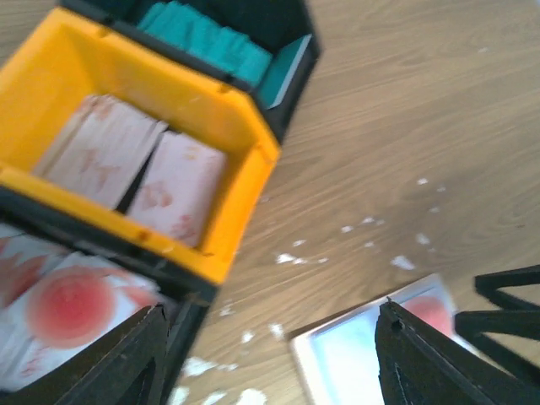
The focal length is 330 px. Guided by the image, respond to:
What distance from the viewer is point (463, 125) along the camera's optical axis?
0.38 meters

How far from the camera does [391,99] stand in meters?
0.36

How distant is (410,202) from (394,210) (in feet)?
0.07

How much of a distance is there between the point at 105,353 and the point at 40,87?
0.747 ft

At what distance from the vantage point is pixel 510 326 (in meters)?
0.19

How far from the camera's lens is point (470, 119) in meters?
0.38

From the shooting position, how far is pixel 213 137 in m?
0.27

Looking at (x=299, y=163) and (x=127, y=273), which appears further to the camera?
(x=299, y=163)

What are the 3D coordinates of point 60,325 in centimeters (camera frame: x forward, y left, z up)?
(21.9, 13.9, -8.0)

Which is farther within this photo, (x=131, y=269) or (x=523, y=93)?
(x=523, y=93)

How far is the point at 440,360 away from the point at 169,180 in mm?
237

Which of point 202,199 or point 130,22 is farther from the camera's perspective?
point 130,22

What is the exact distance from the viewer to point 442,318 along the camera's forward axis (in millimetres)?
298

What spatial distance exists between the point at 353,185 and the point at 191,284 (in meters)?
0.19

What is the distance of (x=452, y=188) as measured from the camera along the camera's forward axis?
1.143 ft

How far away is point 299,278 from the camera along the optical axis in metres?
0.28

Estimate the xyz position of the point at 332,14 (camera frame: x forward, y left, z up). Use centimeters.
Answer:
(37.8, -7.3, 22.0)

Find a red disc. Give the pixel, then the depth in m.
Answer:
[68, 308], 0.223 m
